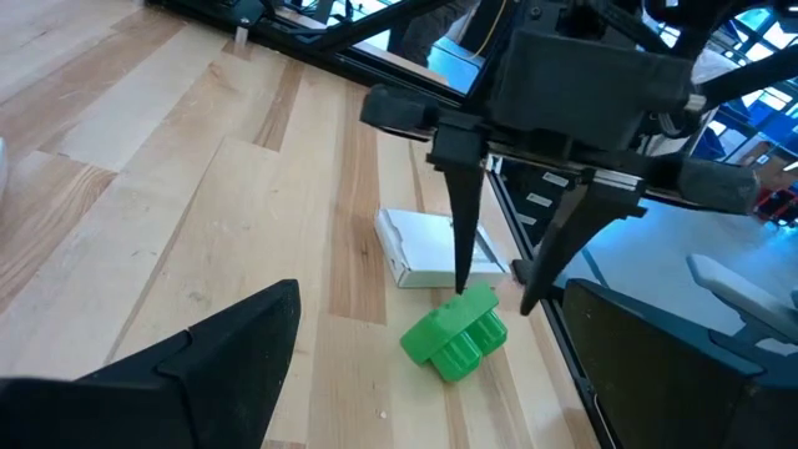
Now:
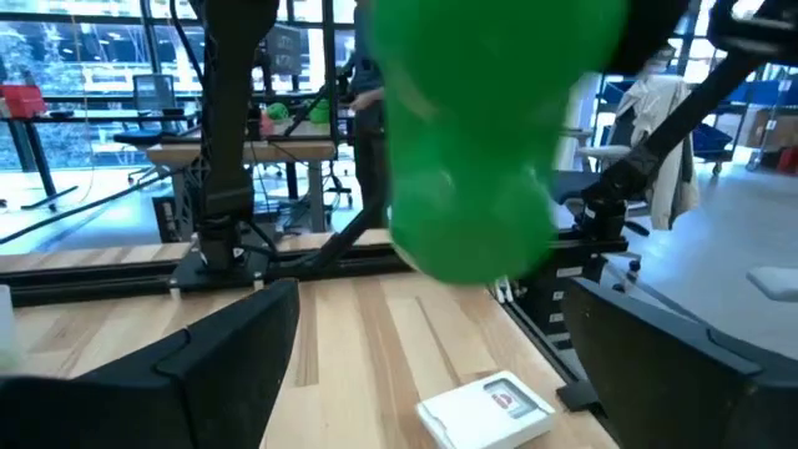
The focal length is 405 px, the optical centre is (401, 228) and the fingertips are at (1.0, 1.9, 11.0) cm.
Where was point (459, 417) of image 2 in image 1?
[418, 236]
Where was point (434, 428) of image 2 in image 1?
[389, 235]
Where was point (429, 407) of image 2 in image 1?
[392, 216]
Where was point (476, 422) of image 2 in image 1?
[434, 247]
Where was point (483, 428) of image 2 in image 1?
[439, 255]
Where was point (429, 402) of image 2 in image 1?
[393, 212]
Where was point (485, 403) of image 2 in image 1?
[447, 237]
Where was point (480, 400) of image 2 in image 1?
[443, 233]
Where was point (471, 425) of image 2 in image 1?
[429, 248]
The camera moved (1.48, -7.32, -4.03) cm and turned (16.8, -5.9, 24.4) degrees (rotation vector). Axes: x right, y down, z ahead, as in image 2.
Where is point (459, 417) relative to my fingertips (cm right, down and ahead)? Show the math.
Match in image 1: (418, 236)
Lens distortion: small
Corrected for the turn = (418, 236) rotated by (-16.8, 5.9, -24.4) degrees = (489, 338)
Disparity in y = 338 - 417 = -79 px
Pixels from centre = 338 - 228 = 110 px
Depth = (focal length * move down - pixels from centre * move ahead) / disparity = (405 * (-7.32) - 110 * (-4.03)) / (-79) = (-2964.6 - (-443.3)) / (-79) = -2521.3 / (-79) = 31.9 cm
Right of the camera = (x - centre x) * depth / focal length = (459 - 401) * 31.9 / 405 = 4.6 cm
Down from the camera = (y - centre y) * depth / focal length = (417 - 228) * 31.9 / 405 = 14.9 cm
Offset = (right, down, depth) - fingertips = (4.6, 14.9, 31.9) - (1.0, 1.9, 11.0) = (3.6, 13.0, 20.9) cm
Would closing now pinch that exact spot? no
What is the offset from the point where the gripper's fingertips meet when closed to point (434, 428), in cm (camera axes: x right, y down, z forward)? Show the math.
Match in image 1: (389, 235)
Lens distortion: small
Corrected for the turn = (389, 235) rotated by (-16.8, 5.9, -24.4) degrees = (460, 350)
Disparity in y = 350 - 428 = -78 px
Pixels from centre = 350 - 228 = 122 px
Depth = (focal length * move down - pixels from centre * move ahead) / disparity = (405 * (-7.32) - 122 * (-4.03)) / (-78) = (-2964.6 - (-491.66)) / (-78) = -2472.94 / (-78) = 31.7 cm
Right of the camera = (x - centre x) * depth / focal length = (434 - 401) * 31.7 / 405 = 2.6 cm
Down from the camera = (y - centre y) * depth / focal length = (428 - 228) * 31.7 / 405 = 15.7 cm
Offset = (right, down, depth) - fingertips = (2.6, 15.7, 31.7) - (1.0, 1.9, 11.0) = (1.6, 13.8, 20.7) cm
Would closing now pinch that exact spot? no
